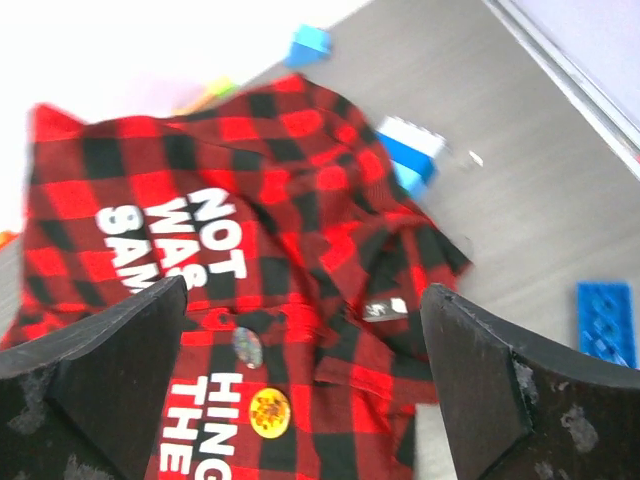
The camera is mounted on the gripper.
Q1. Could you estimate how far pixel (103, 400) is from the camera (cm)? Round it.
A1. 9 centimeters

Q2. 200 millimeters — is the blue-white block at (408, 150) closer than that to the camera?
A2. no

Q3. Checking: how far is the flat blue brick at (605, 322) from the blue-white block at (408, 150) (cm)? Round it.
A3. 22 centimeters

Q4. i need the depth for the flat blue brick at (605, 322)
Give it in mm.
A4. 308 millimeters

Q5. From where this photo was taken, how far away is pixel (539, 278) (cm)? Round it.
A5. 36 centimeters

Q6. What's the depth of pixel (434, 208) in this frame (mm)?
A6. 415 millimeters

